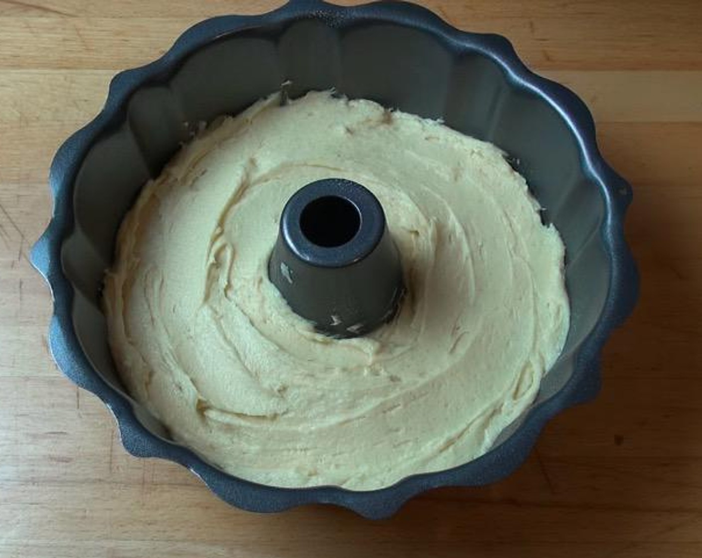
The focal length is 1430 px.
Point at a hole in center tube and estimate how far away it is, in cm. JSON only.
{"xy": [330, 221], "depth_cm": 59.0}
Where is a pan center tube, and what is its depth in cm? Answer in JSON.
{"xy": [337, 258], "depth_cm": 56.4}
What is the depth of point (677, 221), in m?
0.65
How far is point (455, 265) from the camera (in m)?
0.61
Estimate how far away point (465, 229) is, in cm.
61.8
